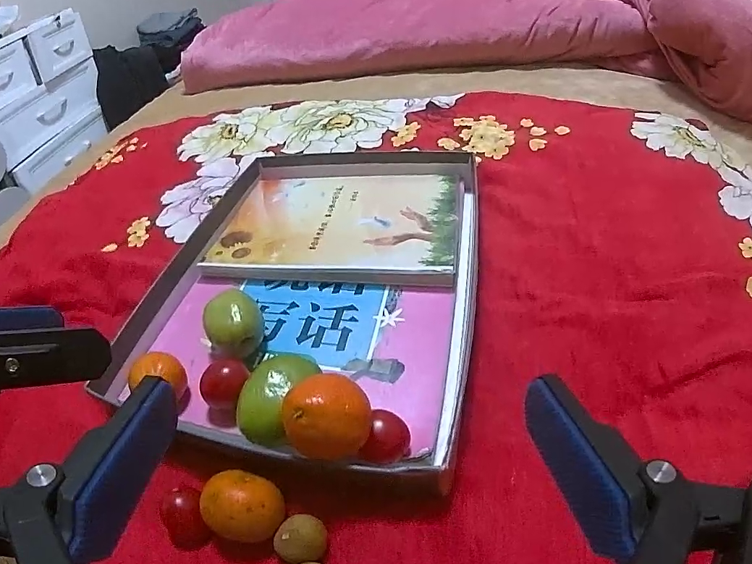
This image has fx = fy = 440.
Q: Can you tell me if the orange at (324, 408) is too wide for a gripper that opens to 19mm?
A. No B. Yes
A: B.
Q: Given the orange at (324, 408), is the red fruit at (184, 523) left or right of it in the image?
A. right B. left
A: B.
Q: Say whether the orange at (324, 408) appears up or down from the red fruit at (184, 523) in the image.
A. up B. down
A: A.
